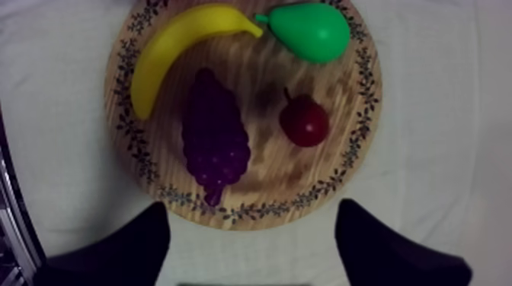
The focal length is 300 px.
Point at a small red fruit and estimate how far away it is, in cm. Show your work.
Pixel: (302, 117)
Endpoints: (299, 146), (309, 96)
Size in the image = sqrt((309 - 299)**2 + (146 - 96)**2) = 51 px
Physical size ~ 5.0 cm
Depth = focal length * physical size / size in the image = 300 * 5.0 / 51 = 29.4 cm
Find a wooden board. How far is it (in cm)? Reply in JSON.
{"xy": [294, 179], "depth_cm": 31.4}
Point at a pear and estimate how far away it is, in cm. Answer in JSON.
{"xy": [308, 25], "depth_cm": 24.2}
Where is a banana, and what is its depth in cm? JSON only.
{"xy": [210, 20], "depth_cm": 24.3}
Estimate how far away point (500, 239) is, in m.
0.400
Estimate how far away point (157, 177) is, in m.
0.282
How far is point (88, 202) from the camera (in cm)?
27.8
